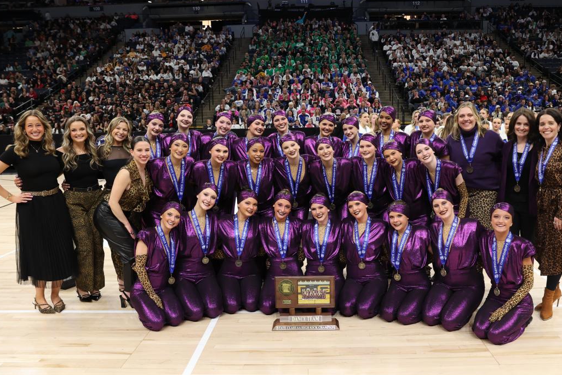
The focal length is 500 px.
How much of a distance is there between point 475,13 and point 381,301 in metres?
24.9

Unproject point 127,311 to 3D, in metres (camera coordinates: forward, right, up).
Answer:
(4.75, -1.43, -1.16)

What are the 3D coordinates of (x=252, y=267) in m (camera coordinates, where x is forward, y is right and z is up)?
(4.58, -0.26, -0.73)

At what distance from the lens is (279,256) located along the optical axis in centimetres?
446

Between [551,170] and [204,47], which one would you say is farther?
[204,47]

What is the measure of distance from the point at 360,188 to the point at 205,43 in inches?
765

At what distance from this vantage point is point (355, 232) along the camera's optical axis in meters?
4.30

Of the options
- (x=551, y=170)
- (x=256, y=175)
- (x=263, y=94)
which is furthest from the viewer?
(x=263, y=94)

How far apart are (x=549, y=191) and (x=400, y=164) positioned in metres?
1.24

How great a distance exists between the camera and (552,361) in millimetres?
3470

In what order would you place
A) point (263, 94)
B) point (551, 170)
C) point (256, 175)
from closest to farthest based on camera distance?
point (551, 170) < point (256, 175) < point (263, 94)

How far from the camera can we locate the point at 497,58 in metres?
19.2

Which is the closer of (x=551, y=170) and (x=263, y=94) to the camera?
(x=551, y=170)

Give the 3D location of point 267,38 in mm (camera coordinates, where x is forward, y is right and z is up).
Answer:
(22095, -596, 6515)

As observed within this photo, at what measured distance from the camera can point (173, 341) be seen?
4008 mm

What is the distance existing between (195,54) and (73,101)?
5.67 metres

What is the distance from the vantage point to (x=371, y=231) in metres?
4.26

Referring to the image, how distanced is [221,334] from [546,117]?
3196 mm

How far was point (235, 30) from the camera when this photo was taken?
83.5 ft

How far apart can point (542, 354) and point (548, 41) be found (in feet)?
70.2

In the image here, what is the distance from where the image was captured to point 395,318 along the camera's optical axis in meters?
4.21

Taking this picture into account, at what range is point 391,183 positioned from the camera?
460 cm

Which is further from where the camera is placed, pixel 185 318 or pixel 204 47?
pixel 204 47
